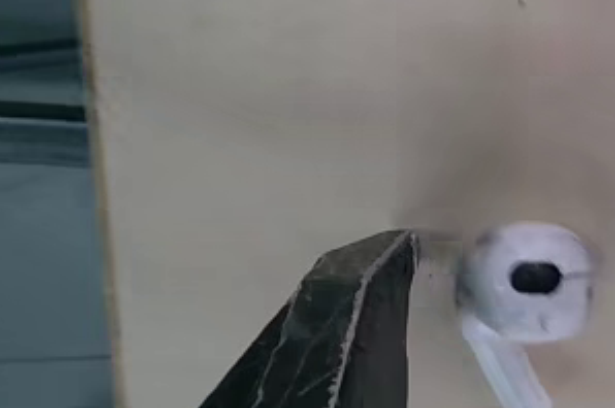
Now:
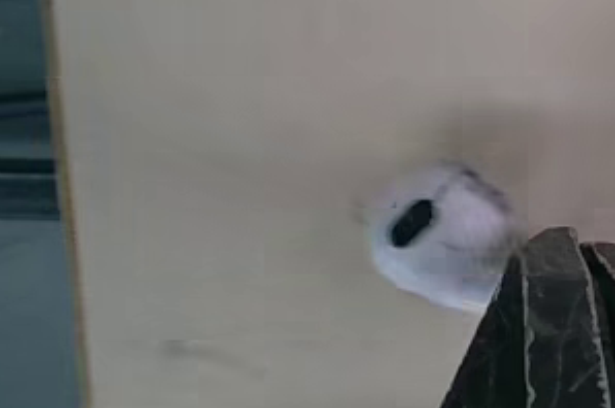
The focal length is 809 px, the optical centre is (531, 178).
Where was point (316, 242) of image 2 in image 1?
hidden
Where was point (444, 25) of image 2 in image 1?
[494, 182]
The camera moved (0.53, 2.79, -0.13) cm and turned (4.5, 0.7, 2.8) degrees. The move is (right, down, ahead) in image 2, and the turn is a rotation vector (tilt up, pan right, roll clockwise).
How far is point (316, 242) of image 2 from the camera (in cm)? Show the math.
In image 1: hidden, so can't triangulate
Estimated depth ≈ 11.0 cm
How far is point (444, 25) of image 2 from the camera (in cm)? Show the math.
In image 1: (494, 182)
Lens distortion: small
With the camera's turn undone = (494, 182) rotated by (-4.5, -0.7, -2.8) degrees = (486, 248)
Shift in y = 248 - 25 = 223 px
Pixels from centre = 248 - 178 = 70 px
Depth = (focal length * move down - pixels from centre * move ahead) / shift = (809 * 2.79 - 70 * (-0.13)) / 223 = (2257.11 - (-9.1)) / 223 = 2266.21 / 223 = 10.2 cm
